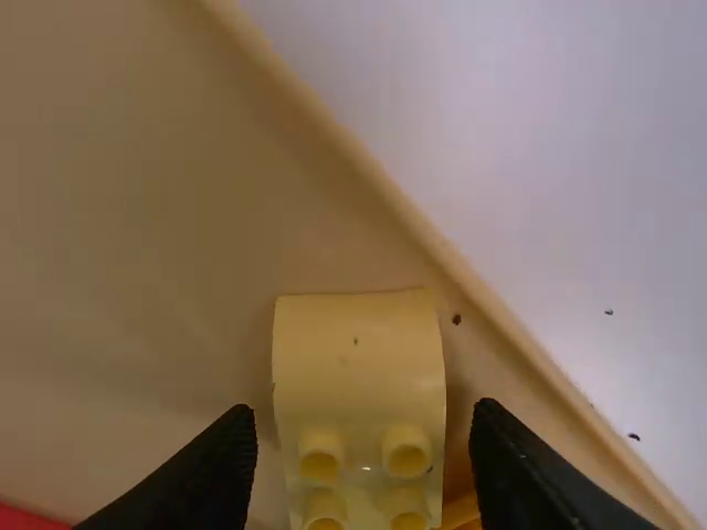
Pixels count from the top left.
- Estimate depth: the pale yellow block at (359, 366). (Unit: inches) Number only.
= 3.1
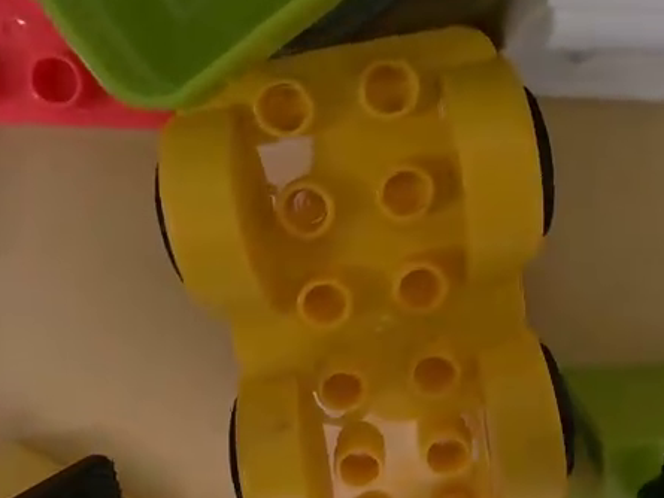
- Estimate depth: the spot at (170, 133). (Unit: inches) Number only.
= 3.5
